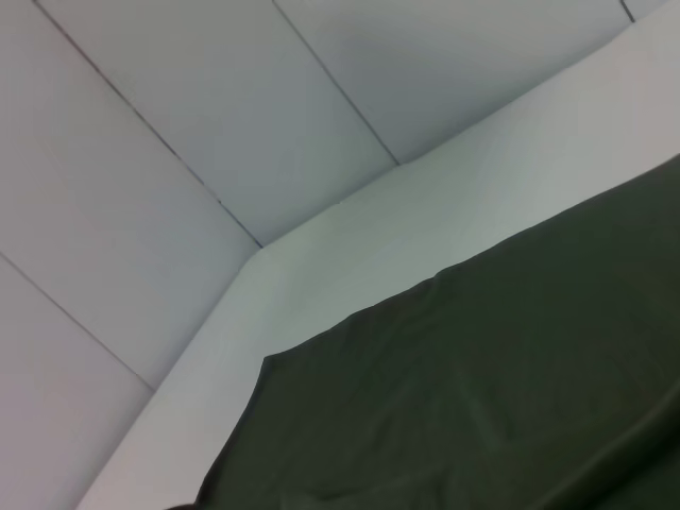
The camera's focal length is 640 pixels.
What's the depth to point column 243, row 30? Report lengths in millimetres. 1005
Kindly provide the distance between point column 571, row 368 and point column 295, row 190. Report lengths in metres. 0.819
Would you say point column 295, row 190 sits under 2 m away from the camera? Yep.
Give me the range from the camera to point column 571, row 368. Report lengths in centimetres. 41.7
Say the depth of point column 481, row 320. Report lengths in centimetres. 53.3
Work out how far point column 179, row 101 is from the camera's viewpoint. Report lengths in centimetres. 113.8
